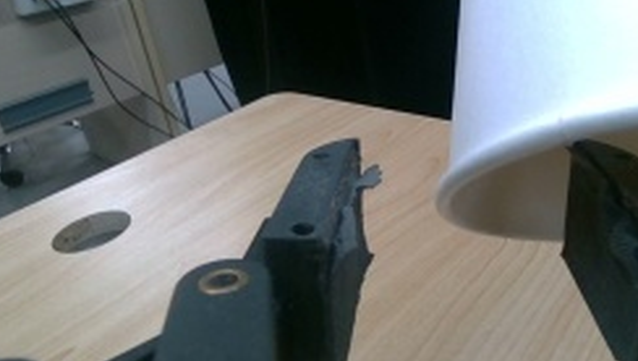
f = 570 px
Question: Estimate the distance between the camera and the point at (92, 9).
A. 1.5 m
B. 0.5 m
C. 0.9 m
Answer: A. 1.5 m

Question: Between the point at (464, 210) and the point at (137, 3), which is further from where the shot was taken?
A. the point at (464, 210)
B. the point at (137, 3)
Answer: B. the point at (137, 3)

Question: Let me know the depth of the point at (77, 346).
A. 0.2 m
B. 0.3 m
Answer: B. 0.3 m

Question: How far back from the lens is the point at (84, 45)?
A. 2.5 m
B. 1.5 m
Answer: B. 1.5 m

